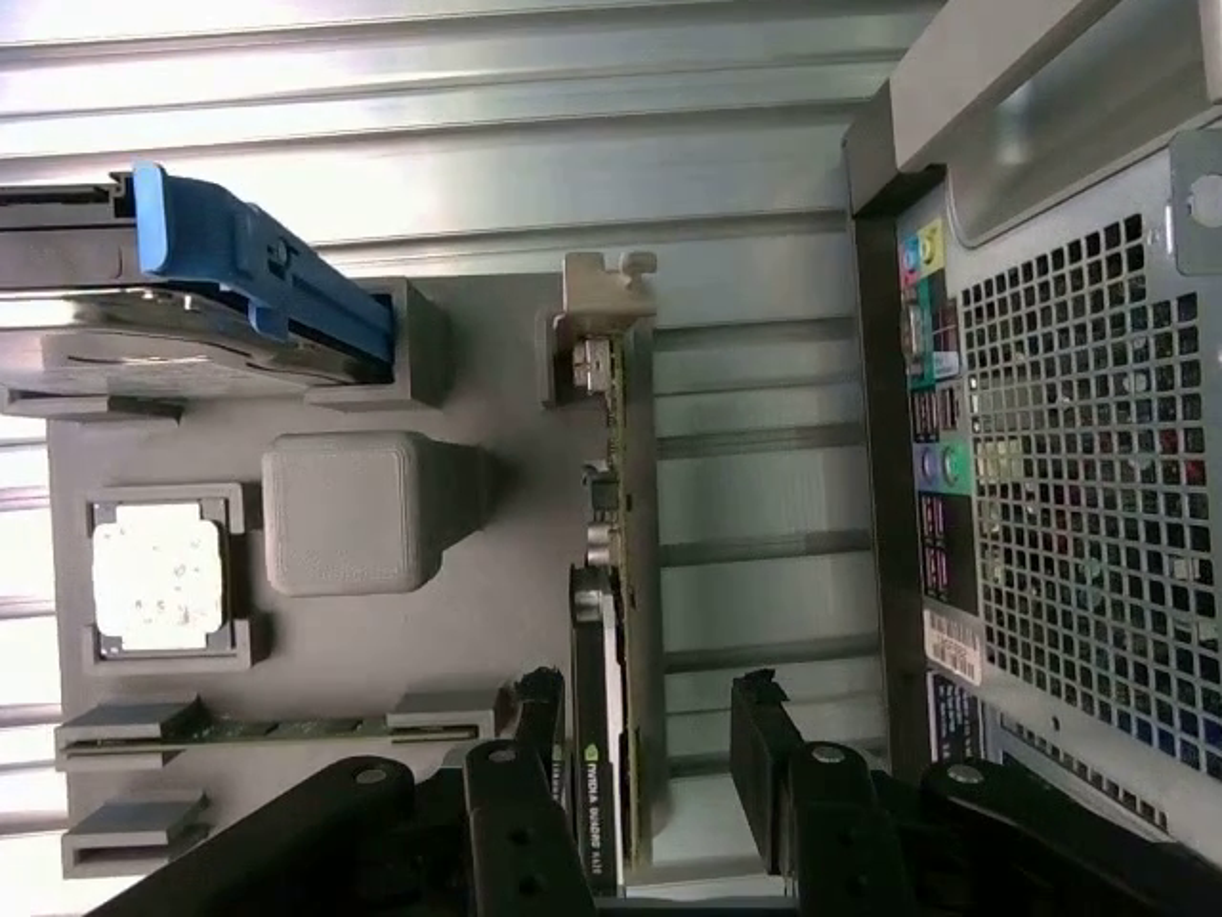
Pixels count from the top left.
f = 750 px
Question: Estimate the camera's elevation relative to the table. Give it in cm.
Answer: It's 27.8 cm up.

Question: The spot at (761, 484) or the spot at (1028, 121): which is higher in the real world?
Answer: It's the spot at (1028, 121).

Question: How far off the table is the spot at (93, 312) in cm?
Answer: Its height is 15.2 cm.

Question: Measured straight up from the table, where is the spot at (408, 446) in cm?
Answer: Its height is 14.6 cm.

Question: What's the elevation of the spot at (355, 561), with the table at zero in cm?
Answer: Its height is 14.8 cm.

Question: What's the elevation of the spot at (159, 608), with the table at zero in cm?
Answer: Its height is 2.5 cm.

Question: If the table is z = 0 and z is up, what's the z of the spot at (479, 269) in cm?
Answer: It's 0.0 cm up.

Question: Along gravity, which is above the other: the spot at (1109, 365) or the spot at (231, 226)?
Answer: It's the spot at (231, 226).

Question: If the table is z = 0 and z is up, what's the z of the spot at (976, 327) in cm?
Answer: Its height is 6.5 cm.

